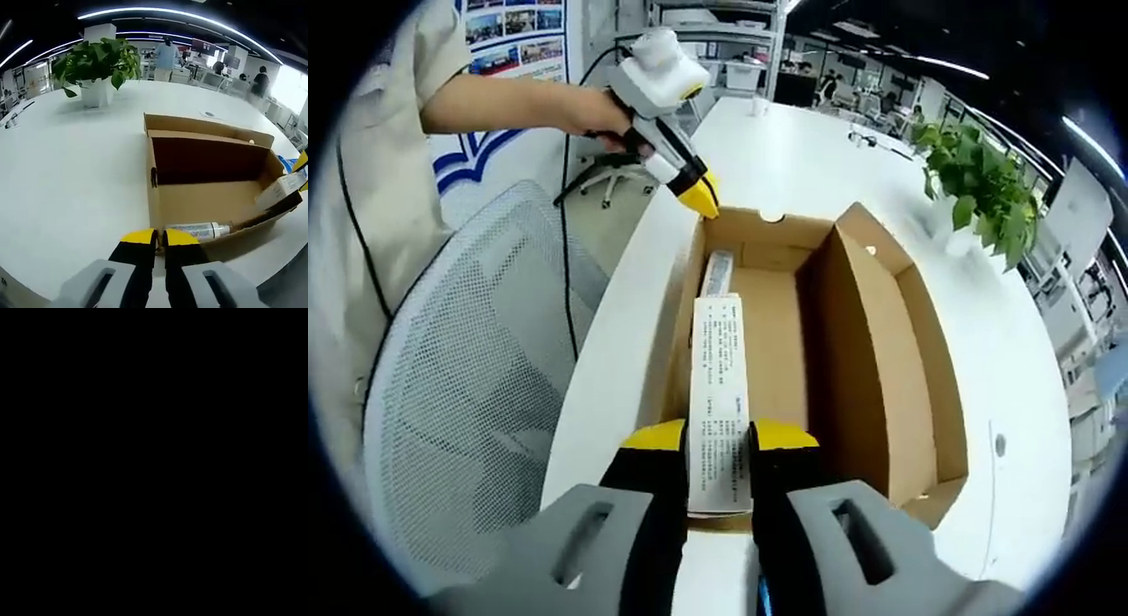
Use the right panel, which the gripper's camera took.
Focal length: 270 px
How far from the camera would you say the white carton at pixel (721, 385) is? Round it. Tell me briefly.
About 12 cm.
Could you work out the distance between the white carton at pixel (721, 385) and the shoe box at pixel (872, 334)? Round it. Tell me briefly.
Approximately 14 cm.
Can you tell whether the white carton at pixel (721, 385) is broader than 4 cm? Return a boolean.
false
